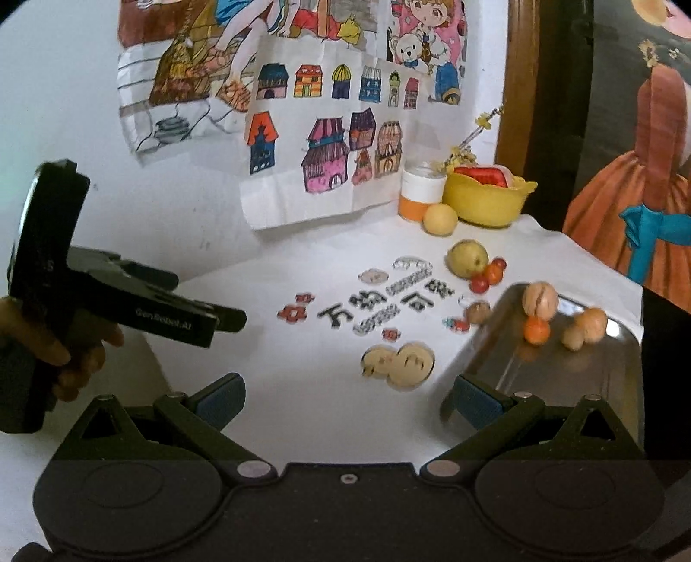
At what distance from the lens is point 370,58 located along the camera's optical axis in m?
0.390

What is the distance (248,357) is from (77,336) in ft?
0.523

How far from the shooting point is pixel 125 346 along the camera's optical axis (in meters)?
0.284

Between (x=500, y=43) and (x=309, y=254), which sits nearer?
(x=309, y=254)

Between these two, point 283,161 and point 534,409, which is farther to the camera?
point 283,161

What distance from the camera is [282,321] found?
0.333m

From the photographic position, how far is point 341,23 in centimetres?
33.2

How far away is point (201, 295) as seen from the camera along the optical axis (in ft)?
1.168

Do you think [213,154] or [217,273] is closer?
[213,154]

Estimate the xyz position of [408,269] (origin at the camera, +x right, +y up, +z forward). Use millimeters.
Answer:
(83, 40, 442)

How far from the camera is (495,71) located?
0.563 metres

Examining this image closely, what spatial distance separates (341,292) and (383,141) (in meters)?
0.285

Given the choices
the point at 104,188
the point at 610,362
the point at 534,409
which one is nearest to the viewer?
the point at 534,409

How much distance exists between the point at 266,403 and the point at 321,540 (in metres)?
0.223

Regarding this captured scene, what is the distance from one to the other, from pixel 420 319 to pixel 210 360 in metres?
0.222

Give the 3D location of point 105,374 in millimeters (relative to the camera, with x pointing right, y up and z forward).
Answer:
(-245, -76, 251)

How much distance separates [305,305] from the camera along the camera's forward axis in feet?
1.177

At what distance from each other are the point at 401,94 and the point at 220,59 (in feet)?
1.060

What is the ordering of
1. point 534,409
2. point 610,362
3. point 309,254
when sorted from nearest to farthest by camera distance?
point 534,409, point 610,362, point 309,254

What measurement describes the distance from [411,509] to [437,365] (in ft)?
0.853

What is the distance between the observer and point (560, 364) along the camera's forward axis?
289mm

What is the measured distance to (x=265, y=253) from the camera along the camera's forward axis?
44.6 centimetres

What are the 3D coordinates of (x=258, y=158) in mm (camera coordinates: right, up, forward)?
(-114, 178, 375)
